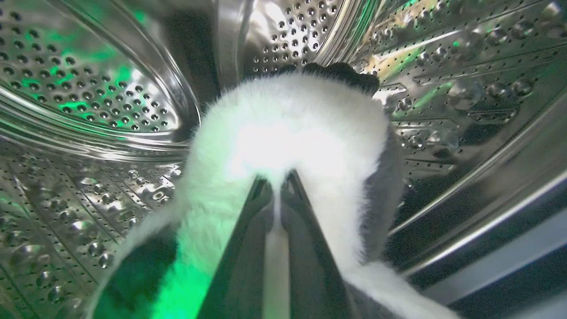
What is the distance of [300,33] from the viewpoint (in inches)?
12.50

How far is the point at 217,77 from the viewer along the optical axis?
1.038 ft

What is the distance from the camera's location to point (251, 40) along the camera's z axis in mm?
309

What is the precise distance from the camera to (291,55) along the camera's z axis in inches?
13.13

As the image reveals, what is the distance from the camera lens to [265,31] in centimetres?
30.7

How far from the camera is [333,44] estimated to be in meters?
0.32

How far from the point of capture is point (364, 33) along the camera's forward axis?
0.30 metres

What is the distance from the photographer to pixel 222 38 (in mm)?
287

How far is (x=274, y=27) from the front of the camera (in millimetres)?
308
